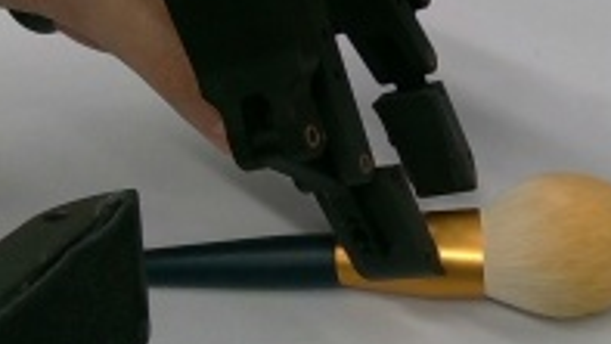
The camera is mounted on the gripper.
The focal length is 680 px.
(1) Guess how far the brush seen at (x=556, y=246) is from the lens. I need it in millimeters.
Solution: Roughly 186 mm
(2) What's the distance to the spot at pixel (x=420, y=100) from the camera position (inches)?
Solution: Roughly 8.4 in
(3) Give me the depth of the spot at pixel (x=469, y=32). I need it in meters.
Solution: Roughly 0.320 m
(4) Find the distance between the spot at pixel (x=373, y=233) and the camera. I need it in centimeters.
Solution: Roughly 18.6 cm
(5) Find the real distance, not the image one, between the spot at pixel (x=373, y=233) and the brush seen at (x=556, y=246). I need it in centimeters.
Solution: Roughly 5.3 cm
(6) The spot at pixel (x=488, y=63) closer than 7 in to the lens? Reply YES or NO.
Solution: NO
